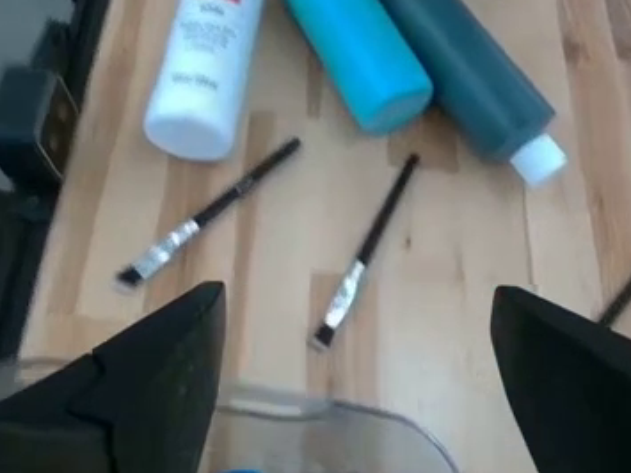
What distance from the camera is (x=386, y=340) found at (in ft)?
1.04

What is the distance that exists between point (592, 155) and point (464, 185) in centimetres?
10.0

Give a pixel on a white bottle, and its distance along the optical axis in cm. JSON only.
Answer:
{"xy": [203, 45], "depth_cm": 30.6}

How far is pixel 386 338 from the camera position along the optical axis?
316 mm

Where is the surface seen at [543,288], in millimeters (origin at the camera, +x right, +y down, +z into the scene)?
(135, 31, 345)

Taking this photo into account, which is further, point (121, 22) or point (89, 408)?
point (121, 22)

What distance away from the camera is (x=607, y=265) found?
35.8 centimetres

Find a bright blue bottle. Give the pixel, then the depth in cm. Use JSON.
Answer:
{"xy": [347, 22], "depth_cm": 33.9}

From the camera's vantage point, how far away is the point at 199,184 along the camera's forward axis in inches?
12.96

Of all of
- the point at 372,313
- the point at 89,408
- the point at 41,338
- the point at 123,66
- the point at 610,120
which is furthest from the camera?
the point at 610,120

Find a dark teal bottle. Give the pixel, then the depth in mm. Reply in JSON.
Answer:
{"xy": [470, 61], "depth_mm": 344}

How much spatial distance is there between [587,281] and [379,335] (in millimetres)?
137

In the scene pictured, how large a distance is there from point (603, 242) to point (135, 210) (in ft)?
0.94

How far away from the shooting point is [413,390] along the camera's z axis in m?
0.31

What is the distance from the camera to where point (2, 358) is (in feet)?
0.91

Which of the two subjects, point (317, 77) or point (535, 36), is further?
point (535, 36)

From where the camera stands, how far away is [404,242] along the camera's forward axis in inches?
13.36

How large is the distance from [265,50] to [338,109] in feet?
0.21

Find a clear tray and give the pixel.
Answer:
(324, 418)

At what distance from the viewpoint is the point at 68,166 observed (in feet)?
1.04

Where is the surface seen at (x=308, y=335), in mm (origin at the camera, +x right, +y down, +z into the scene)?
(-4, 52, 309)
